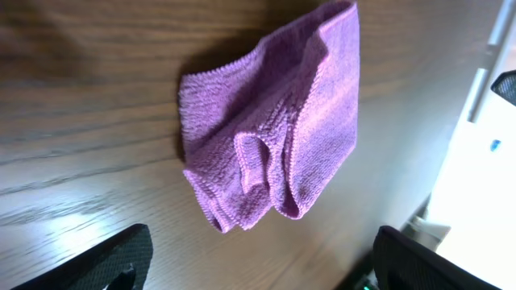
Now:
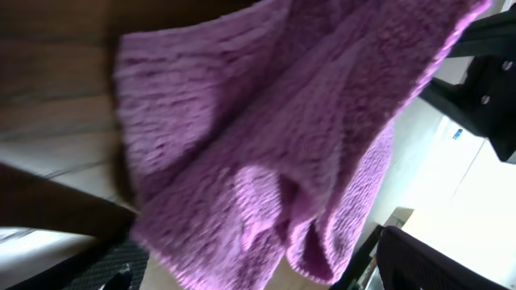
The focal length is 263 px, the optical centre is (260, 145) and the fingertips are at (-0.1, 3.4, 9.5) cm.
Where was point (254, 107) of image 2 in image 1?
[247, 107]
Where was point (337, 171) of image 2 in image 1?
[285, 138]
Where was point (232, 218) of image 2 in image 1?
[233, 163]
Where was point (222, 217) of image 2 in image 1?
[228, 160]
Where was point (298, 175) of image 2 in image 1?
[260, 136]
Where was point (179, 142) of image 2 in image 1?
[207, 124]
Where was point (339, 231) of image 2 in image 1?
[303, 185]
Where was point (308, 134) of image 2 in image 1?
[266, 117]
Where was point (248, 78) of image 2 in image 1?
[240, 93]
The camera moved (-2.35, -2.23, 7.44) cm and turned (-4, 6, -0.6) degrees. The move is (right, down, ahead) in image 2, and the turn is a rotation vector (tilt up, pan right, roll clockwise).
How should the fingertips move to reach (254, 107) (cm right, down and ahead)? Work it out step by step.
Match in image 1: (247, 107)
Lens distortion: small
With the camera's turn undone = (247, 107) rotated by (4, -6, 0.6) degrees = (219, 87)
Shift in x = 219 - 254 = -35 px
Pixels from centre = 219 - 260 = -41 px
Depth = (focal length · move right - pixels from centre · move ahead) / shift = (263 · (-2.35) - (-41) · 7.44) / (-35) = (-618.05 - (-305.04)) / (-35) = -313.01 / (-35) = 8.9 cm
Right of the camera = (x - centre x) · depth / focal length = (254 - 260) · 8.9 / 263 = -0.2 cm
Down from the camera = (y - centre y) · depth / focal length = (107 - 145) · 8.9 / 263 = -1.3 cm
From the fingertips = (right, down, depth) - fingertips = (-0.2, -1.3, 8.9) - (-0.1, 3.4, 9.5) = (-0.1, -4.7, -0.6) cm
Between the fingers? no
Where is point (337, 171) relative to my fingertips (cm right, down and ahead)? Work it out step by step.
Match in image 1: (285, 138)
Lens distortion: small
With the camera's turn undone = (285, 138) rotated by (4, -6, 0.6) degrees = (258, 120)
Shift in x = 258 - 337 = -79 px
Pixels from centre = 258 - 260 = -2 px
Depth = (focal length · move right - pixels from centre · move ahead) / shift = (263 · (-2.35) - (-2) · 7.44) / (-79) = (-618.05 - (-14.88)) / (-79) = -603.17 / (-79) = 7.6 cm
Right of the camera = (x - centre x) · depth / focal length = (337 - 260) · 7.6 / 263 = 2.2 cm
Down from the camera = (y - centre y) · depth / focal length = (171 - 145) · 7.6 / 263 = 0.8 cm
From the fingertips = (right, down, depth) - fingertips = (2.2, 0.8, 7.6) - (-0.1, 3.4, 9.5) = (2.3, -2.6, -1.9) cm
Between the fingers? no
